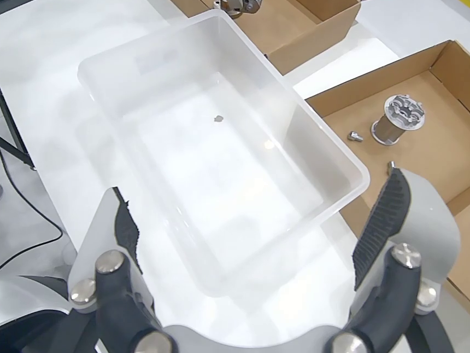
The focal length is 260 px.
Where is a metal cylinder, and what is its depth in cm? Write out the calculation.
Location: (404, 113)
Opposite edges: (386, 145), (412, 99)
Apparent span = √((412 − 386)² + (145 − 99)²) = 53 px
True span ≈ 7.5 cm
Distance = focal length × true span ÷ apparent span = 260 × 7.5 ÷ 53 = 36.8 cm
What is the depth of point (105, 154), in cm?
35.1
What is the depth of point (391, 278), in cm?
7.2
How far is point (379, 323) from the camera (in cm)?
6.4
